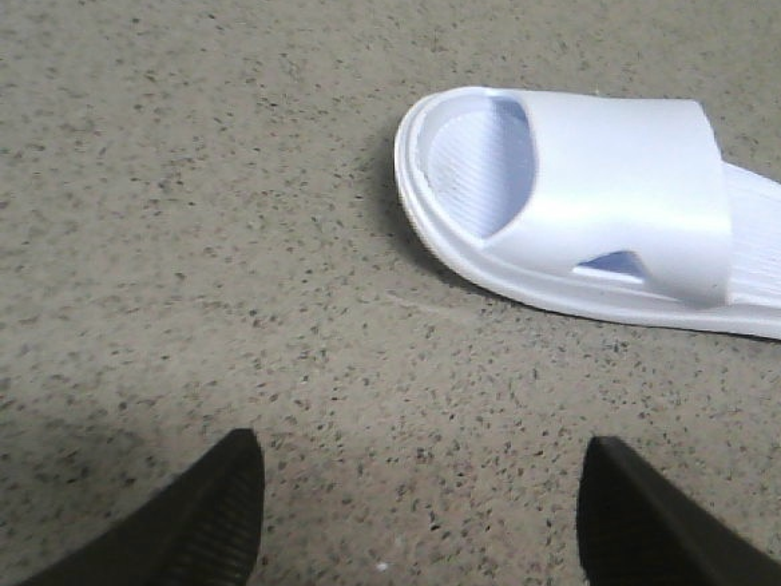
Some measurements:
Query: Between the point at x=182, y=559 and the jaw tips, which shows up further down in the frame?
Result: the point at x=182, y=559
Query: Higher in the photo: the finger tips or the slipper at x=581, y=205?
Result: the slipper at x=581, y=205
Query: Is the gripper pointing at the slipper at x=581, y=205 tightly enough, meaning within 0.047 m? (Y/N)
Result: N
